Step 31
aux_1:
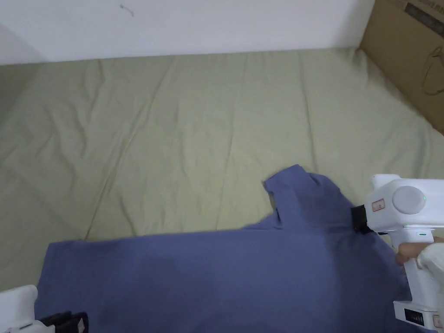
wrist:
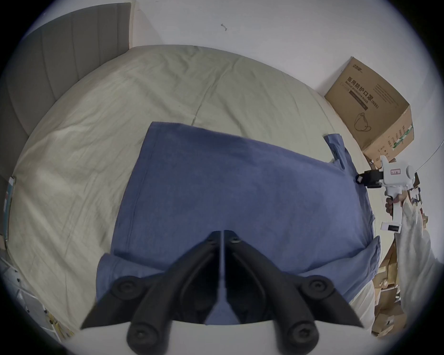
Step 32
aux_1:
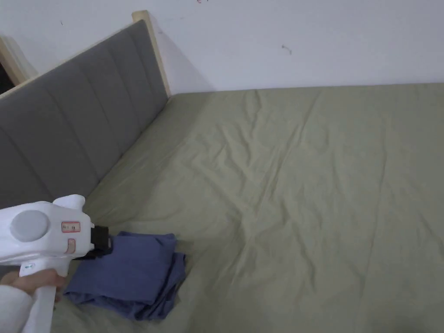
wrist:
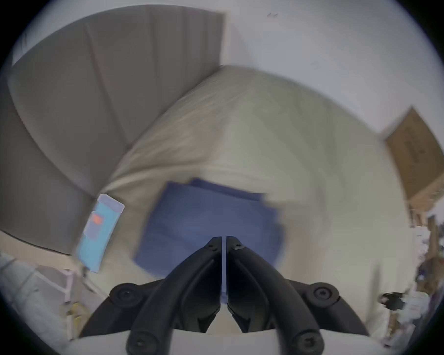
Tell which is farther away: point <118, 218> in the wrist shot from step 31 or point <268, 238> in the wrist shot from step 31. Point <268, 238> in the wrist shot from step 31 is further away.
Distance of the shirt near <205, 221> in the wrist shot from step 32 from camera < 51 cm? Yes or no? yes
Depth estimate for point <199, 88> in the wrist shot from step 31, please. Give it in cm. About 27.1 cm.
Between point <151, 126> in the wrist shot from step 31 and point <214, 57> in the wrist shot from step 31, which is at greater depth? It's point <214, 57> in the wrist shot from step 31.
